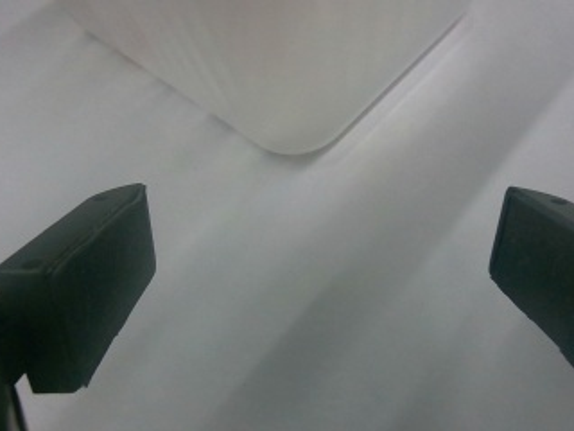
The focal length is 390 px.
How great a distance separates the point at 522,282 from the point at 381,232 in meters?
0.06

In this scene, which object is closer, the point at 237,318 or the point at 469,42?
the point at 237,318

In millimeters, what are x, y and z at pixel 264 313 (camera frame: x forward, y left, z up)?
(134, 8, -34)

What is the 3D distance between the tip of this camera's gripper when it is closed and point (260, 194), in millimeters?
56

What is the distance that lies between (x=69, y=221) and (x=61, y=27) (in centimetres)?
26.2

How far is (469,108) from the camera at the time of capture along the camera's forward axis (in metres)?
0.16

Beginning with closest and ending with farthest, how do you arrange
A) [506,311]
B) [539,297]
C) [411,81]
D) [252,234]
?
[539,297], [506,311], [252,234], [411,81]

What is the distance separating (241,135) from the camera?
0.18 m

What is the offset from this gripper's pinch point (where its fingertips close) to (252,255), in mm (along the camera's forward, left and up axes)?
(39, 20, -20)

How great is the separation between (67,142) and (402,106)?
6.68 inches

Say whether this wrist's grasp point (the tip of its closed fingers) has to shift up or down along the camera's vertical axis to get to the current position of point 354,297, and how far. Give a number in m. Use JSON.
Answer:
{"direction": "down", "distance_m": 0.032}

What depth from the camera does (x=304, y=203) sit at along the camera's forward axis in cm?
15.3

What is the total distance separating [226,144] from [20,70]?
17.5 cm

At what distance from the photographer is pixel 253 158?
6.73 inches

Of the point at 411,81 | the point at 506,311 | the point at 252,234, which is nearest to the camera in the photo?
the point at 506,311

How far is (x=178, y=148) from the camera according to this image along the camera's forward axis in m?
0.18

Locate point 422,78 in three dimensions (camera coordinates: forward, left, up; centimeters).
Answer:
(17.4, -6.1, 6.2)

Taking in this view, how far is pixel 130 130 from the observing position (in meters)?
0.20

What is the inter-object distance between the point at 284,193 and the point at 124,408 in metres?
0.09

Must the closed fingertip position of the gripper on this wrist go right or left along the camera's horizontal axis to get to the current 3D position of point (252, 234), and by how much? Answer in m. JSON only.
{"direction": "left", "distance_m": 0.021}

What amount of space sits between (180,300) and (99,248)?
7.4 cm

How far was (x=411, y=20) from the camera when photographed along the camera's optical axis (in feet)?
0.49

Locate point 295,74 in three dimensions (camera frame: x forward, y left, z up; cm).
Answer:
(12.4, -0.3, 4.5)

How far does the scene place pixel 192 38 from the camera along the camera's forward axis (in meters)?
0.13

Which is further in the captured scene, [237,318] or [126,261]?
[237,318]

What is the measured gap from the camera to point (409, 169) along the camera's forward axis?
0.15 metres

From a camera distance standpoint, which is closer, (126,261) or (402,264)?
(126,261)
